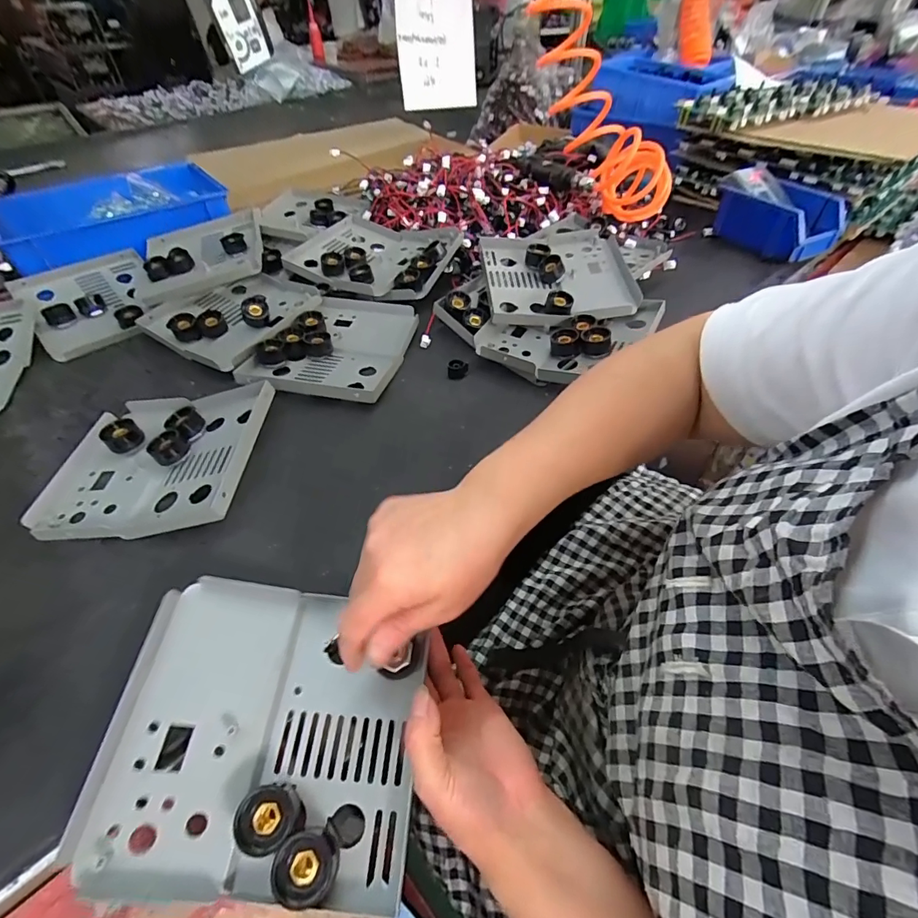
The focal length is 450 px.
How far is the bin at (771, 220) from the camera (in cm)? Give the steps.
Opposite edges: (719, 189), (840, 236)
Real span ~ 19.8 cm
Apparent span = sqrt((840 - 719)**2 + (236 - 189)**2) = 130 px
Distance from the camera = focal length * real span / apparent span = 450 * 19.8 / 130 = 68.5 cm
